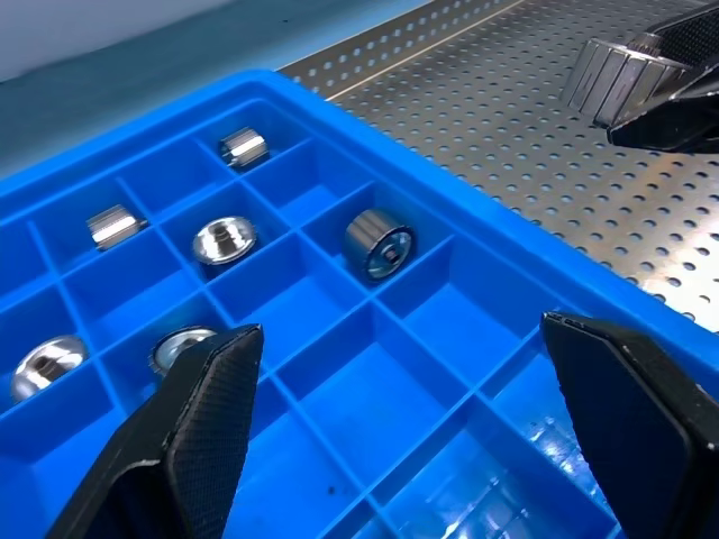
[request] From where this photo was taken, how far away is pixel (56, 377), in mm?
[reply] 184 mm
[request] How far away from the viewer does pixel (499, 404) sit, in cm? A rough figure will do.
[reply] 19 cm
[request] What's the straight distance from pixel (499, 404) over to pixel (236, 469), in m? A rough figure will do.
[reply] 0.13 m
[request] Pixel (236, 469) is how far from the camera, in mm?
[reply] 85 mm
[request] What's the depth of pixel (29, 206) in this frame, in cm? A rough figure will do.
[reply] 23 cm
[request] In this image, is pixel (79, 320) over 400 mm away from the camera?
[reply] no
